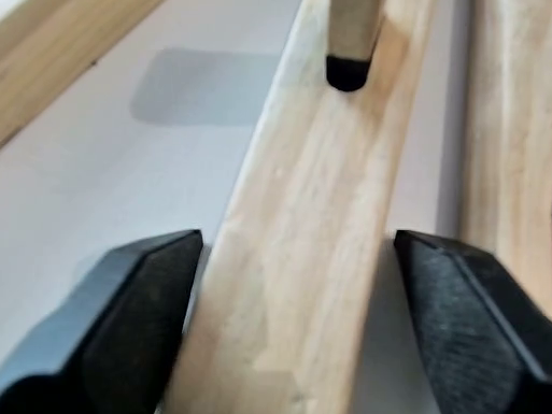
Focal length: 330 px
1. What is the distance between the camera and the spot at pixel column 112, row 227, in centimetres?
10.8 centimetres.
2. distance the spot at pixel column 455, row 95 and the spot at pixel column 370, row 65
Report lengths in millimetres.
53 millimetres.
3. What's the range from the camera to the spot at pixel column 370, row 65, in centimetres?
9.2 centimetres.
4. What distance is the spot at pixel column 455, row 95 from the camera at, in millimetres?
125 millimetres.
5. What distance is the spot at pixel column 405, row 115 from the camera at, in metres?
0.092 metres.
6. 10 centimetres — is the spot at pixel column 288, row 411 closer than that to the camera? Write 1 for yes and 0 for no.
1
